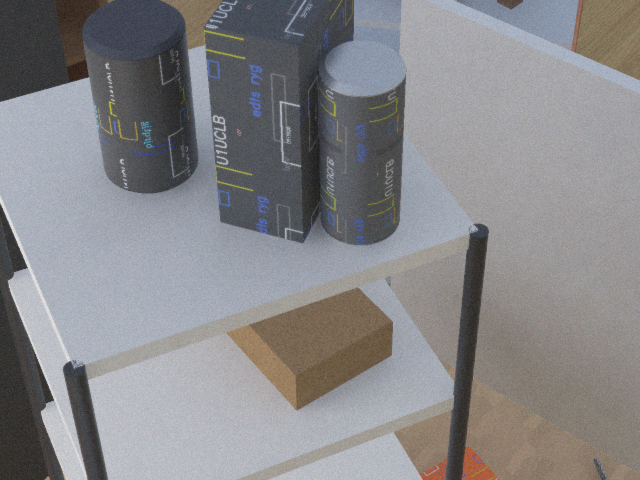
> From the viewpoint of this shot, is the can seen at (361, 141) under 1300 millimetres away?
yes
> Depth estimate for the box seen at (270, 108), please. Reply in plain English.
About 830 millimetres.
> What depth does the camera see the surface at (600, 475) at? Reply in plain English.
1407 millimetres from the camera.
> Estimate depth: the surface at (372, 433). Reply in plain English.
Roughly 1017 millimetres.
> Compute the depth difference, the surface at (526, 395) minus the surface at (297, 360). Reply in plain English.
About 886 millimetres further away.
